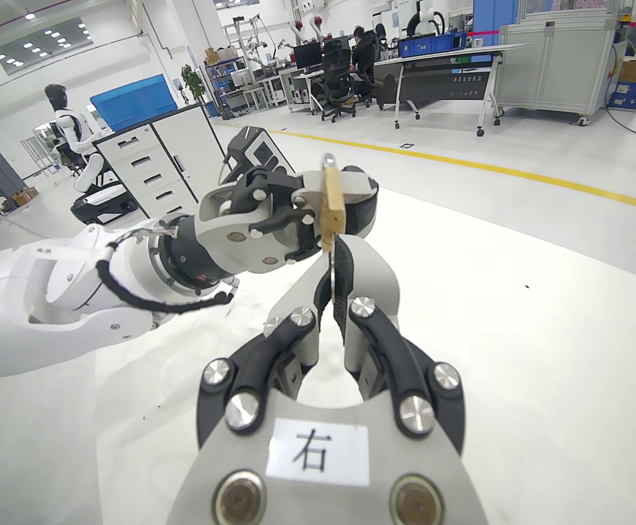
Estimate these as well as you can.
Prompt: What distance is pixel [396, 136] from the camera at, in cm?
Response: 261.7 centimeters

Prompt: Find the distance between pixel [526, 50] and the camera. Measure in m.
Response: 1.942 meters

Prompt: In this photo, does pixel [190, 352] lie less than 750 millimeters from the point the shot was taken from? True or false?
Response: true

